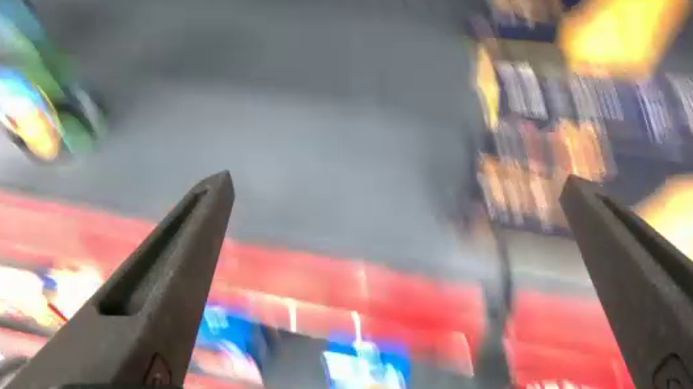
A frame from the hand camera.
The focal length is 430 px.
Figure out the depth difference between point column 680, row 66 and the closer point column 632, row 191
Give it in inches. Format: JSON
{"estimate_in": 5.9}

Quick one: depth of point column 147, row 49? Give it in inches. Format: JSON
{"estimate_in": 16.3}

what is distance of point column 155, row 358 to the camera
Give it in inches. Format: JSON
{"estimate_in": 3.1}

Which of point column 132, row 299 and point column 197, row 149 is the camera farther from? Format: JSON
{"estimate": "point column 197, row 149"}

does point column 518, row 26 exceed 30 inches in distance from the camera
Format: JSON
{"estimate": false}

